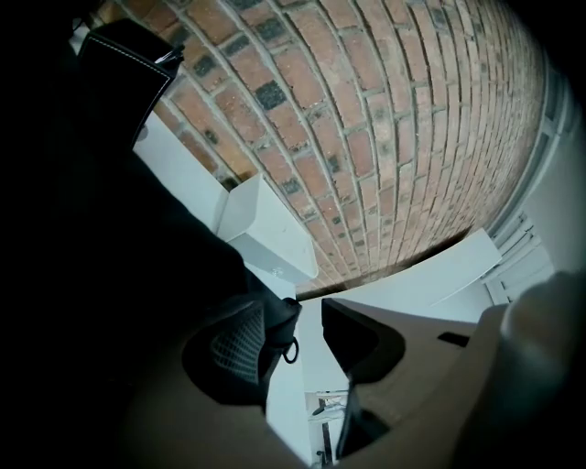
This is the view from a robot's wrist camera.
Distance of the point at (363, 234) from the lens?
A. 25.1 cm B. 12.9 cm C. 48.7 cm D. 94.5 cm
C.

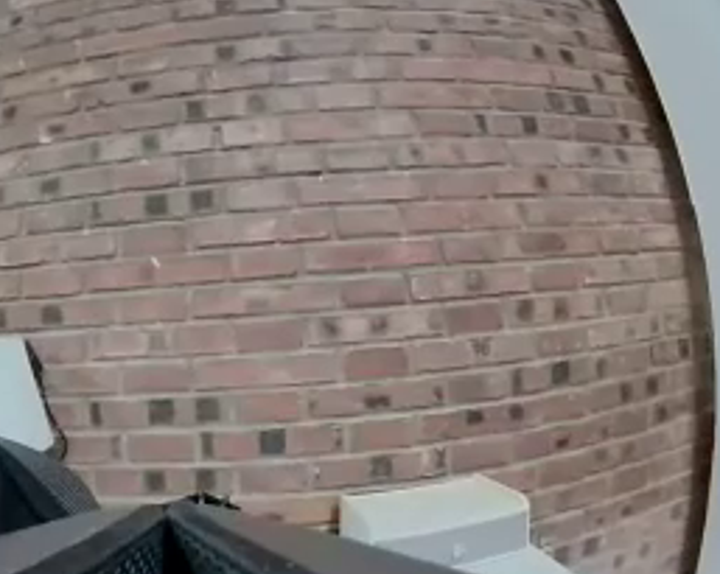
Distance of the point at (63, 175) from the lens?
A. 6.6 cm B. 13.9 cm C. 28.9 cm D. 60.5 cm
D.

